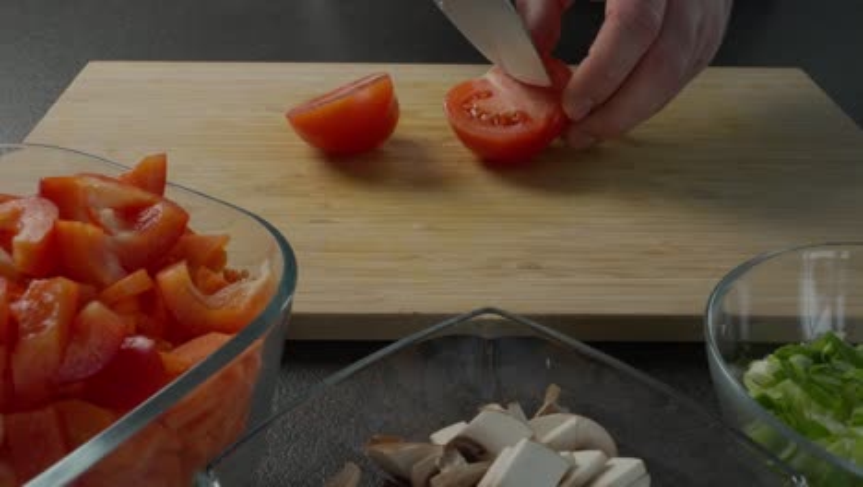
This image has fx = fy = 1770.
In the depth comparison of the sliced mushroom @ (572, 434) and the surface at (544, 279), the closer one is the sliced mushroom @ (572, 434).
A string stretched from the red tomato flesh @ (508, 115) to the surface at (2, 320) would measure 41.3 centimeters.
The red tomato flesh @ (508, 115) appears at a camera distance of 93.1 centimeters.
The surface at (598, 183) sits 90.4 centimeters from the camera.
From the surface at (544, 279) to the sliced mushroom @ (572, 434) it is 20.0 centimeters.
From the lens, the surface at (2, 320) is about 57.0 centimeters away.
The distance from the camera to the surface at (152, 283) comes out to 61.7 centimeters.
